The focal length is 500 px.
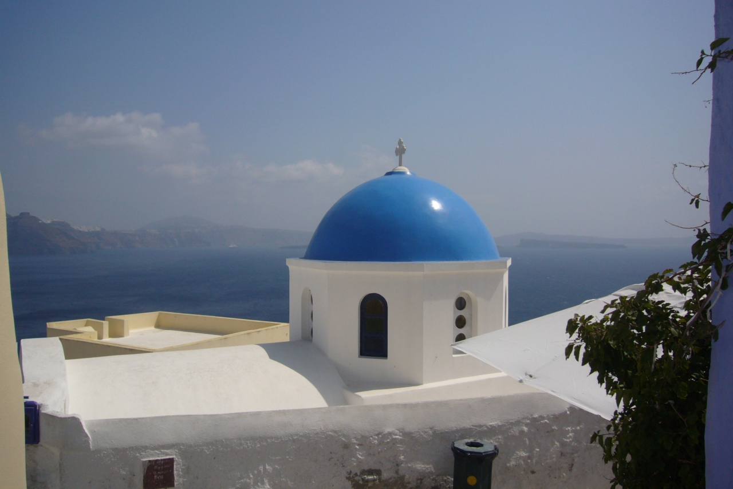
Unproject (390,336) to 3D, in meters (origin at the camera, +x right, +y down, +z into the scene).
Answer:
(0.40, 1.55, 8.46)

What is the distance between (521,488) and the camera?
6.19m

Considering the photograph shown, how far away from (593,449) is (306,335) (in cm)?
537

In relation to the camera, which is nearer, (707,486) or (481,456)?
(707,486)

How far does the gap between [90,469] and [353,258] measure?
488cm

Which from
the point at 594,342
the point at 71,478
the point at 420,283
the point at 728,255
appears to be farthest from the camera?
the point at 420,283

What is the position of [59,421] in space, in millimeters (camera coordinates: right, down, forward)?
(-3043, 1755, 4996)

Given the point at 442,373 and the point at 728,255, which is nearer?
the point at 728,255

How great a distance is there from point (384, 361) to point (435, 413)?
247cm

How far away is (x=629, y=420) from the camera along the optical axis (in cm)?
364

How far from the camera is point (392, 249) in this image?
8578mm

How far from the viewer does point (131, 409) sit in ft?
21.5

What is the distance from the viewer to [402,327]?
8406 mm

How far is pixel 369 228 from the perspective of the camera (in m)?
8.88

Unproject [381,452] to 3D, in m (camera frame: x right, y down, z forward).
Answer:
(0.17, 2.45, 5.93)

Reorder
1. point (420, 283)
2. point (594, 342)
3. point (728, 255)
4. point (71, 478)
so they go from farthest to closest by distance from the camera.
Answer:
point (420, 283) → point (71, 478) → point (594, 342) → point (728, 255)

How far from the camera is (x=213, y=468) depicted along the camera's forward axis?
216 inches

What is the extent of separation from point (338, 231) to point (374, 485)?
14.9ft

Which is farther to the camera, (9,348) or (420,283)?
(420,283)

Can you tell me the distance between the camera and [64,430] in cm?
502

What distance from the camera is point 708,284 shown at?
11.7 feet

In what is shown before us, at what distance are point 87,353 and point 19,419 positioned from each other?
12645 millimetres

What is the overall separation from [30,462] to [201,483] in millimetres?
1662
